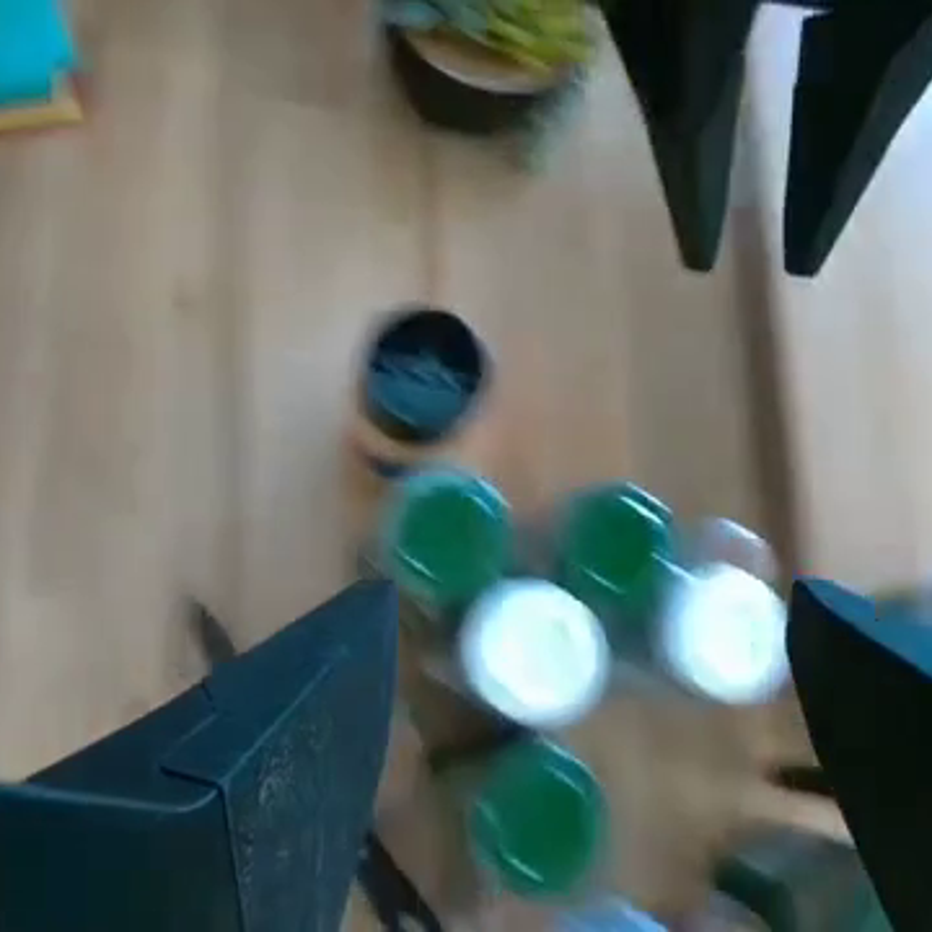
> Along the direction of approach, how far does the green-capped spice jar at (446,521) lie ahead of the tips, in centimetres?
about 15.6 centimetres
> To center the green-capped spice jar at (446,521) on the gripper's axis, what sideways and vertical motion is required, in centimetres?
3.5 centimetres left, then 5.8 centimetres down
